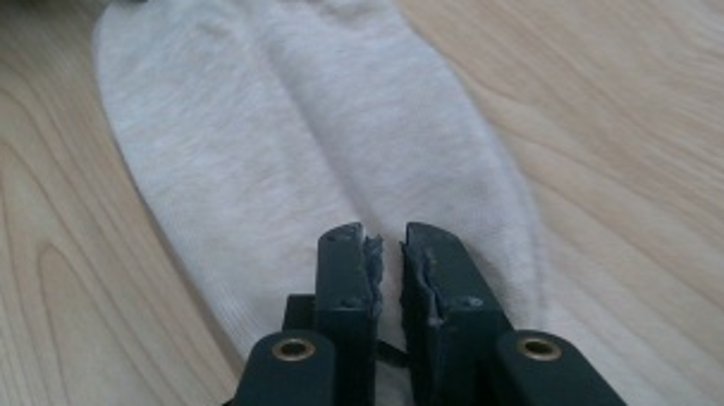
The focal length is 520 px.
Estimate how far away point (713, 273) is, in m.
0.11
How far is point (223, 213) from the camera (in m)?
0.13
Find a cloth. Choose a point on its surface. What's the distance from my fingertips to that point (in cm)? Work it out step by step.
Where the fingertips would meet: at (384, 271), depth ~ 11.2 cm
Cloth: at (299, 127), depth ~ 13.7 cm
Ahead = object depth - fingertip depth = 13.7 - 11.2 = 2.5 cm
Right of the fingertips ~ -2.0 cm
Down from the fingertips ~ -3.6 cm
Total distance = sqrt(ahead**2 + right**2 + down**2) = sqrt(2.5**2 + (-2.0)**2 + (-3.6)**2) = 4.8 cm
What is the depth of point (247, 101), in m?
0.15
